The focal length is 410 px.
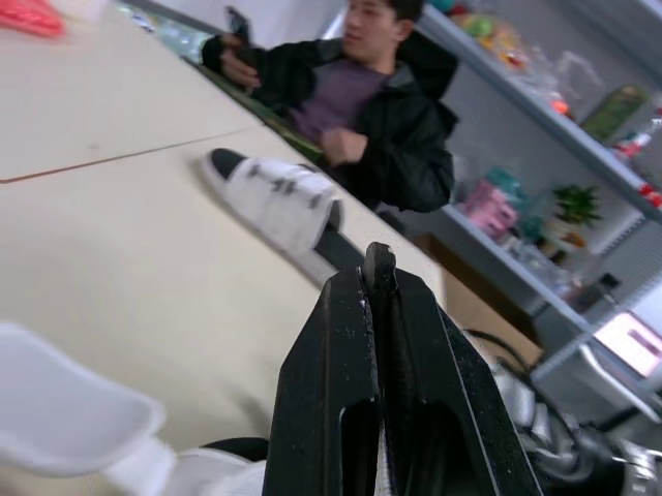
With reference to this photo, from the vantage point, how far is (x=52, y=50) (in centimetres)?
42.1

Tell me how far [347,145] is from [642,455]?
2.575ft

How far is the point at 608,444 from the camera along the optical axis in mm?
282

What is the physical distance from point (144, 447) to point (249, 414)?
4.16 inches

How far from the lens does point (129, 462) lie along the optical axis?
14.0 cm

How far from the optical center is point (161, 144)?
421 millimetres

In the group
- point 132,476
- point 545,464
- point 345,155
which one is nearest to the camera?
point 132,476

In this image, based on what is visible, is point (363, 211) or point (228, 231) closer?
point (228, 231)

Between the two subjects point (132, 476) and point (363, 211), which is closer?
point (132, 476)

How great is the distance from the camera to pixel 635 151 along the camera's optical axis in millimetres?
1378

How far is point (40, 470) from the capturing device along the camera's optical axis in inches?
4.86

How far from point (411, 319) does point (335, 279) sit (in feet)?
0.063

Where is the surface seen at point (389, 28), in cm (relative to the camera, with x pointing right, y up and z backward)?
(13.8, 53.3, -97.5)

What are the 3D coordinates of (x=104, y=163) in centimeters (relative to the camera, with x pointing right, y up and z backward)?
(-18.9, 7.2, -33.8)

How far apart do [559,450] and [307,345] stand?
28.2 cm

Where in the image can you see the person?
(362, 92)

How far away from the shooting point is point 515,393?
0.922 ft

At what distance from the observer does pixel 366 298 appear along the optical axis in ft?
0.265
